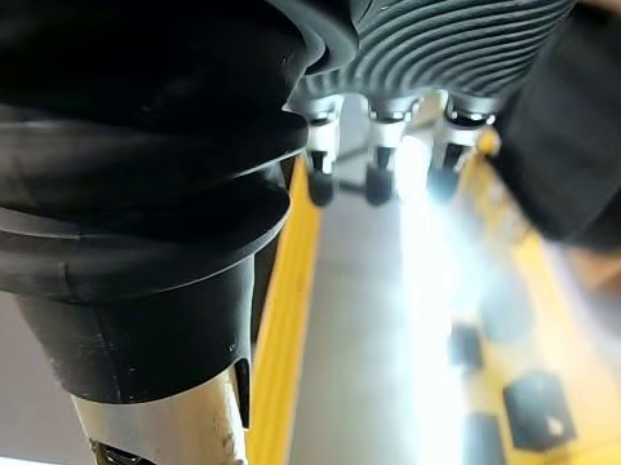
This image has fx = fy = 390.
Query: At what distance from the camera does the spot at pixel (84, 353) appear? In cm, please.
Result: Approx. 6.8 cm
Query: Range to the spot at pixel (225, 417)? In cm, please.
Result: Approx. 8.4 cm
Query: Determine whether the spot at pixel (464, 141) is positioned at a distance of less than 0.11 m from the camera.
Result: No
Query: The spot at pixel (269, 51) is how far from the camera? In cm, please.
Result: Approx. 5.8 cm
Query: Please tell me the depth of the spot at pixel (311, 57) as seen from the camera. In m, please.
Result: Approx. 0.070 m
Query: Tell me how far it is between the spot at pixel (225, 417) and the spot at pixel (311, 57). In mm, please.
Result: Approx. 74 mm
